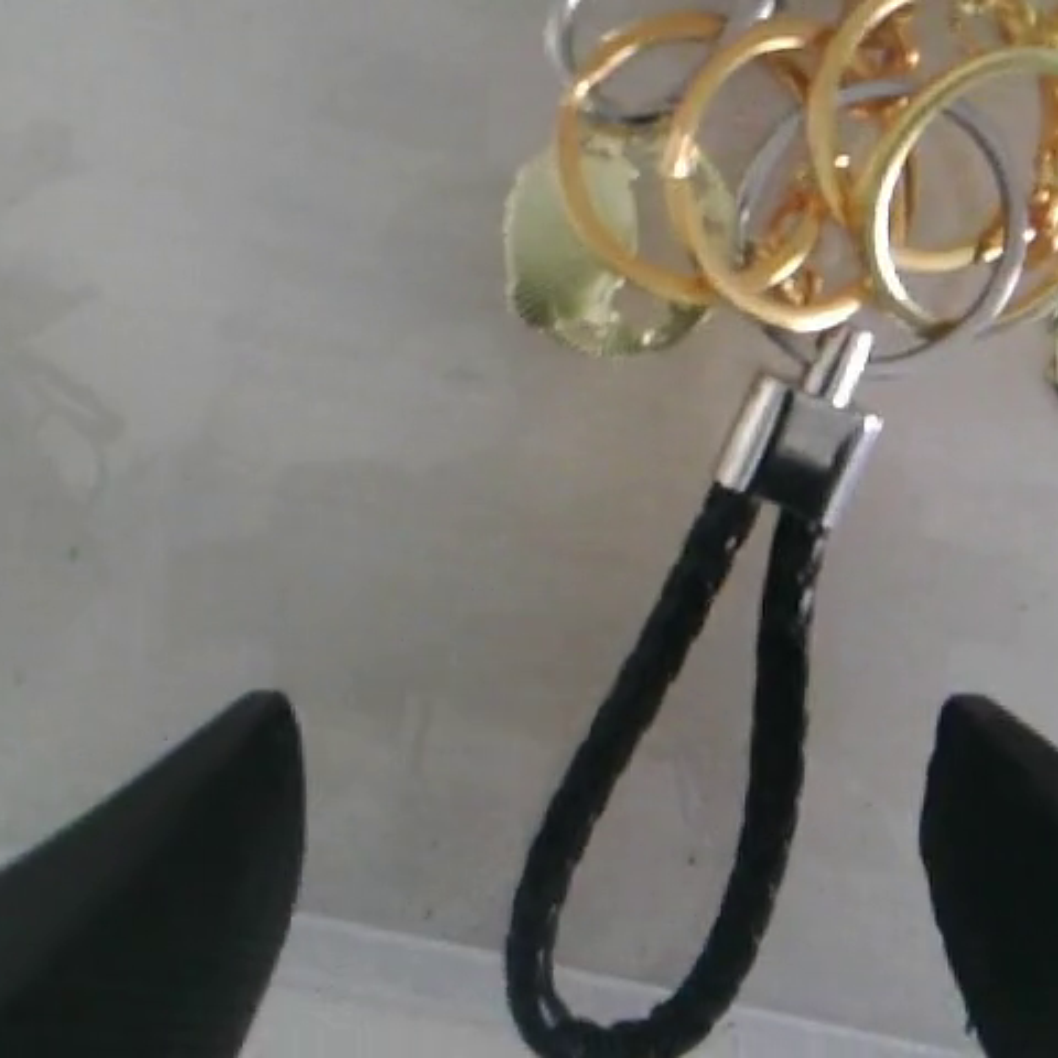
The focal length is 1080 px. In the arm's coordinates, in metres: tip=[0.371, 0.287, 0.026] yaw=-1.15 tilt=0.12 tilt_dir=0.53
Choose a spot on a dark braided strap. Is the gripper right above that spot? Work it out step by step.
Dark braided strap: at (677, 1026)
Going straight down, the gripper lands at: (617, 675)
Offset right in the image ≈ 0.009 m
Offset up in the image ≈ -0.049 m
Image right, in the arm's axes = (cos(yaw), sin(yaw)) = (cos(-1.15), sin(-1.15)) = (0.408, -0.913)
Image up, in the arm's axes = (-sin(yaw), cos(yaw)) = (0.913, 0.408)
Move = offset right × image right + offset up × image up = 0.009 × (0.408, -0.913) + (-0.049) × (0.913, 0.408) = (-0.041, -0.028) m
Goal = tip + move = (0.371, 0.287) + (-0.041, -0.028) = (0.330, 0.259) m
Distance to move = √((-0.041)² + (-0.028)²) = 0.050 m
Lined up (within 0.02 m)? 0.050 ≥ 0.02, so no
